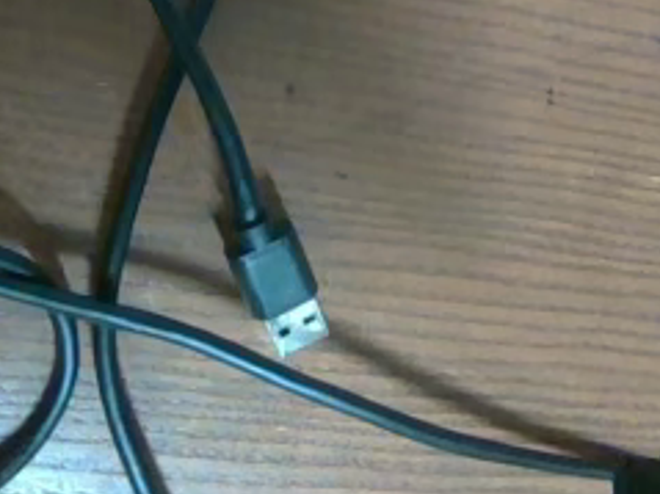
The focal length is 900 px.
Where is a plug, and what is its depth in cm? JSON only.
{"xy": [269, 258], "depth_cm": 18.9}
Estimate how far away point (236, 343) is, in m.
0.189
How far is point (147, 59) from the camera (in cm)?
18.9
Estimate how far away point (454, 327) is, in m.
0.211
